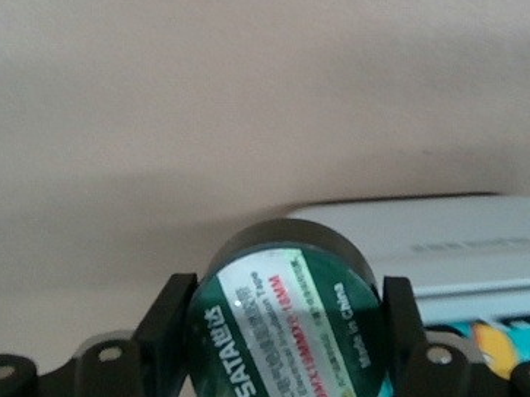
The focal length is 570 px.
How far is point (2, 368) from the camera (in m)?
0.106
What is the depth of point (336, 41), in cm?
27.8
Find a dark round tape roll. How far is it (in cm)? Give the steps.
Location: (285, 321)
Endpoints: (185, 343), (383, 321)
Size in pixels = sqrt((383 - 185)^2 + (343 - 321)^2) = 199 px
True size: about 4.8 cm
Depth = focal length * true size / size in pixels = 570 * 4.8 / 199 = 13.7 cm
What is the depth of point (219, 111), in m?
0.275
